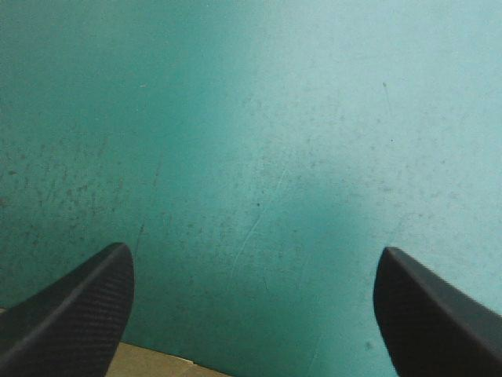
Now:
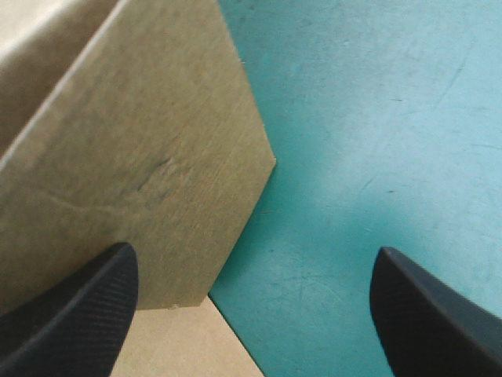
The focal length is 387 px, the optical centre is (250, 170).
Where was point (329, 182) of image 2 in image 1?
out of view
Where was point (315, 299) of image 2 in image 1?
out of view
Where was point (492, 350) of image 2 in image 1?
on the gripper
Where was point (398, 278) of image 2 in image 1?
on the gripper
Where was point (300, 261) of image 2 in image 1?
out of view
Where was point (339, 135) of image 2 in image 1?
out of view
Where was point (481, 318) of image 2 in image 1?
on the gripper
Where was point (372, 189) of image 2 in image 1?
out of view
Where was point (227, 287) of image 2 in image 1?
out of view
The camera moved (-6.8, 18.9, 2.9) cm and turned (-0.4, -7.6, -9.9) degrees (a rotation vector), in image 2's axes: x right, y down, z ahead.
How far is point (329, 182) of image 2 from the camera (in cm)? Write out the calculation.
Match in image 1: out of view, so can't triangulate
Estimated depth ≈ 24.7 cm
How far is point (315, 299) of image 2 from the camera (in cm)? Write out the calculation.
Match in image 1: out of view, so can't triangulate
Estimated depth ≈ 24.3 cm
